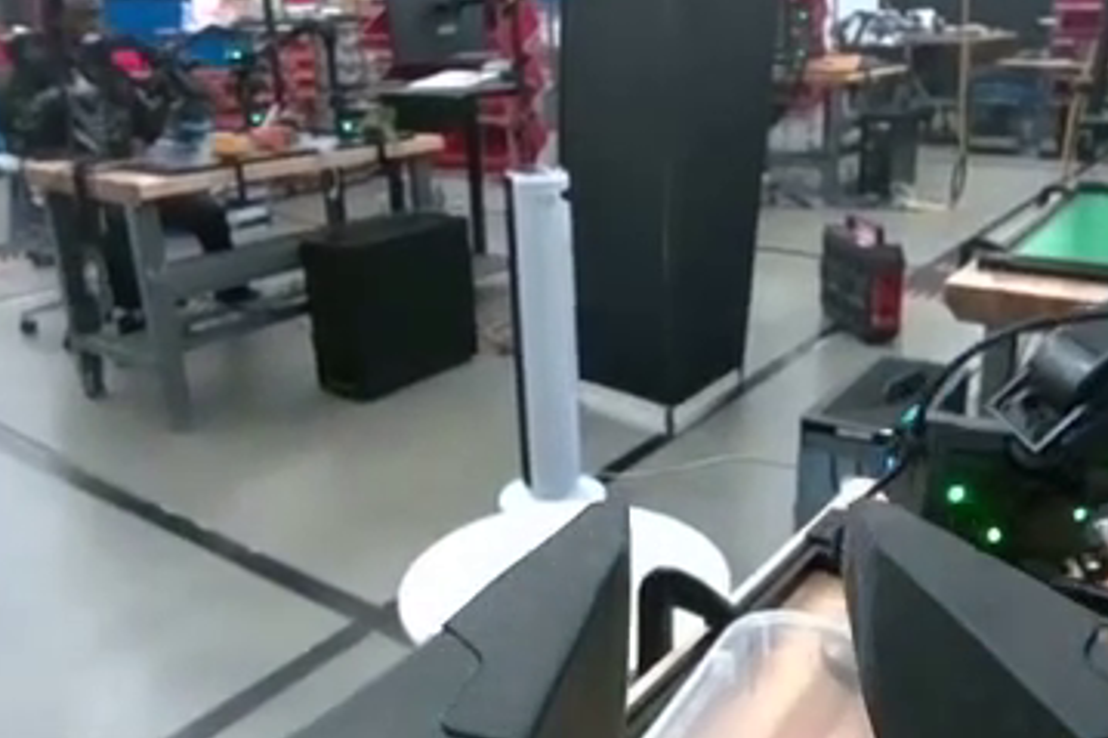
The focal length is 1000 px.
What's the physical length of the dark battery at pixel 862,264, in meters? 0.53
